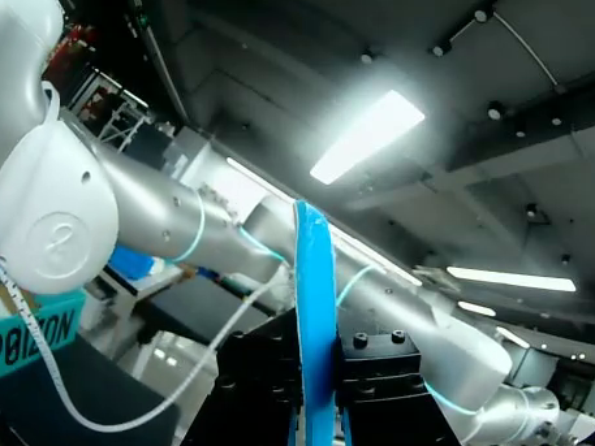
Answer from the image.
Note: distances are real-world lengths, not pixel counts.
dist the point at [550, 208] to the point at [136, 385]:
365 centimetres.
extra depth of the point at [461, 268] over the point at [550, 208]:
189 centimetres.
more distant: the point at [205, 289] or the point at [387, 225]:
The point at [387, 225].
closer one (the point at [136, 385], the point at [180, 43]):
The point at [136, 385].
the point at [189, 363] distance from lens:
107 centimetres.
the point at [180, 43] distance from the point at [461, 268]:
570 centimetres.
